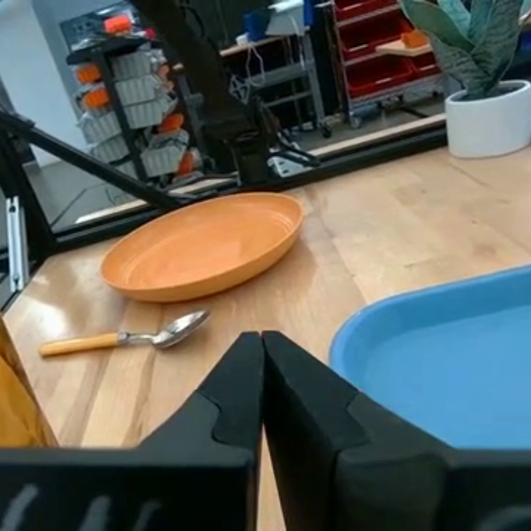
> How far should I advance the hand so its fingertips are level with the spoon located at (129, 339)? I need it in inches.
About 11.6 in
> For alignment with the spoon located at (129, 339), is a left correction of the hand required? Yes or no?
Yes
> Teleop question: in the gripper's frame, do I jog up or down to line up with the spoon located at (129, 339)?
Down
